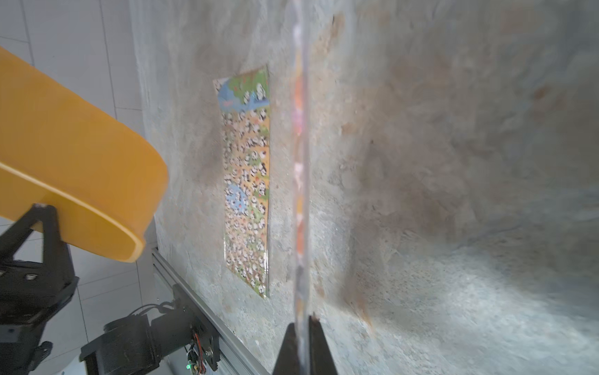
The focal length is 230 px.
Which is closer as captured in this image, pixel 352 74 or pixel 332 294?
pixel 352 74

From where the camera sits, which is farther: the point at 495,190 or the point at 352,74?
the point at 352,74

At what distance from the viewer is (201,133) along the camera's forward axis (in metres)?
0.343

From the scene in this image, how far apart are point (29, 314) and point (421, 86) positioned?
36.7cm

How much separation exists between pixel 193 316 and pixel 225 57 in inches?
15.58

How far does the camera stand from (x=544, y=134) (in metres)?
0.095

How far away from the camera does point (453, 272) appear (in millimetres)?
123

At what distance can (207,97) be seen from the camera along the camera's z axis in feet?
1.040

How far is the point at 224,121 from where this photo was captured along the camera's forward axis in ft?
0.945

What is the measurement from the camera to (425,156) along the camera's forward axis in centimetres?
12.8

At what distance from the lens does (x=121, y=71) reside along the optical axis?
1.931 feet

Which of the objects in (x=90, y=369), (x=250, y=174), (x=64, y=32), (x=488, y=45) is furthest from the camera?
(x=64, y=32)

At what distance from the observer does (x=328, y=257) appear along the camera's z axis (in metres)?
0.187

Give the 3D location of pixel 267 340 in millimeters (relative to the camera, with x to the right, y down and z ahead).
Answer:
(-38, 168, 269)

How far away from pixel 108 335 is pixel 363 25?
0.493 metres

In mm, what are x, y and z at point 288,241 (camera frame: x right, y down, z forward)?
(-11, 49, 224)

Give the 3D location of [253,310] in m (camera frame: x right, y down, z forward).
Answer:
(-0.057, 0.142, 0.285)

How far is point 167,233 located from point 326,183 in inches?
19.12

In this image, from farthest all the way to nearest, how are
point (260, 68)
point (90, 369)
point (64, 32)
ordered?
1. point (64, 32)
2. point (90, 369)
3. point (260, 68)

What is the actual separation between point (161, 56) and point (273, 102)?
34.1 centimetres

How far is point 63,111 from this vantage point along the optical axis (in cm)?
15.4

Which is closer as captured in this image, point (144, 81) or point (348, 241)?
point (348, 241)

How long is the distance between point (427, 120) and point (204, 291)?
0.416m
